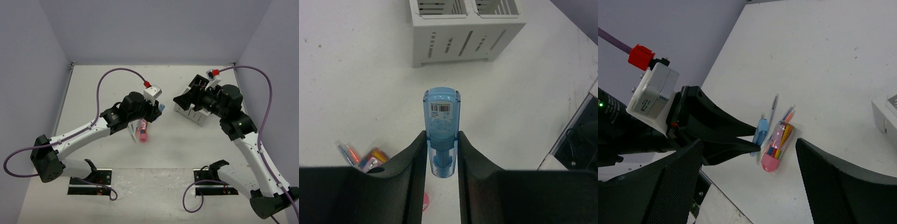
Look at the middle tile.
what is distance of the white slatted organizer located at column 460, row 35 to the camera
0.300 m
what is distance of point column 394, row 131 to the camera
0.343 m
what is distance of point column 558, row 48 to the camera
0.475 m
